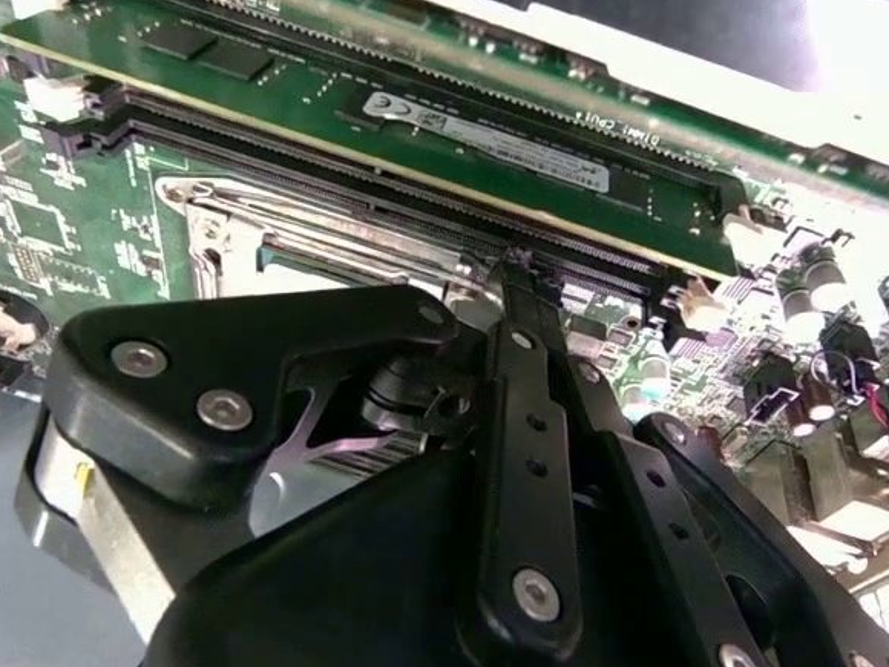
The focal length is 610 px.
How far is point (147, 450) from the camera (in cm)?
6.7
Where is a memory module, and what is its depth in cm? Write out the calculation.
Position in the image: (443, 124)
Edge pixels: (65, 10), (721, 227)
Span in pixels = √((721 - 65)² + (227 - 10)²) = 691 px
Real span ≈ 12.8 cm
Distance from the camera = focal length × real span / span in pixels = 610 × 12.8 / 691 = 11.3 cm
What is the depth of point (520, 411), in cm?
9.2
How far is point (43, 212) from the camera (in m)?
0.17
